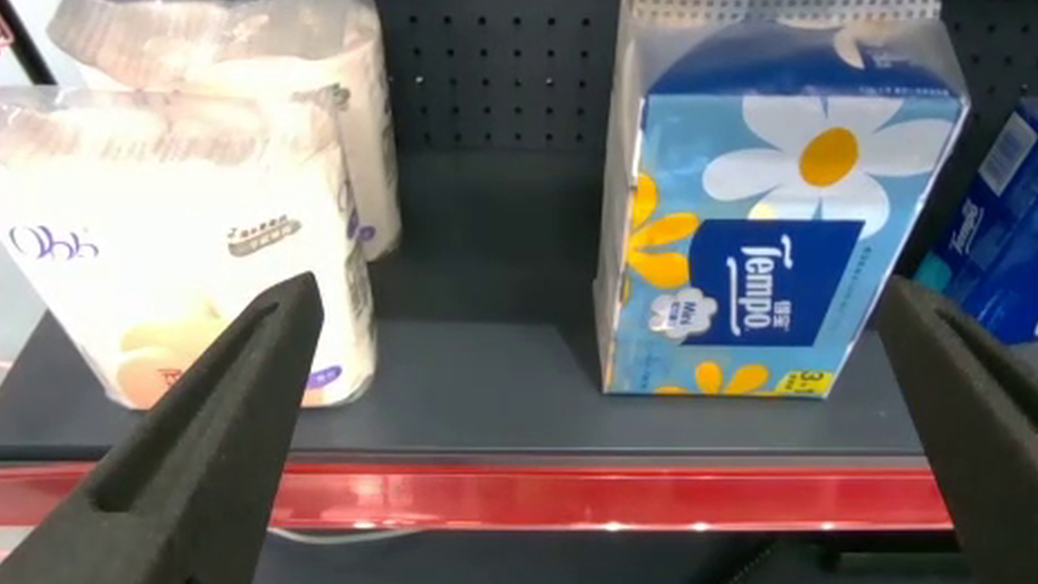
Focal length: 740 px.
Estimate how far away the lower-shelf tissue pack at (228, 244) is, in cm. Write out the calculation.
Actual size ~ 15.6 cm
Edges: (6, 250), (357, 241)
Size in pixels = sqrt((357 - 6)**2 + (250 - 241)**2) = 351 px
Distance = focal length * actual size / size in pixels = 740 * 15.6 / 351 = 32.9 cm
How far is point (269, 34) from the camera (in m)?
0.392
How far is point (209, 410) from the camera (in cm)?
9.4
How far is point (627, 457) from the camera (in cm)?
40.5
